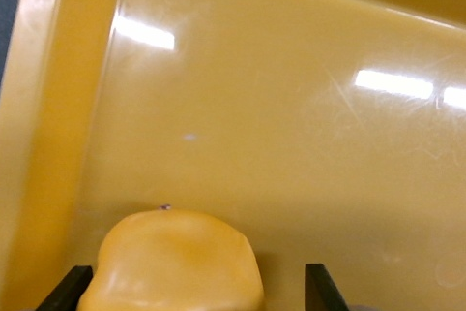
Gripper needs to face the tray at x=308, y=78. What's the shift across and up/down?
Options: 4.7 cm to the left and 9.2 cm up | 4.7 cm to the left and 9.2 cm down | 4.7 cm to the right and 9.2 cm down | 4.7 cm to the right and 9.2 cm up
4.7 cm to the right and 9.2 cm up
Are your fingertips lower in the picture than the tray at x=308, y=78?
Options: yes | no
yes
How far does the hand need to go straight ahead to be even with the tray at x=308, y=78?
0.9 cm
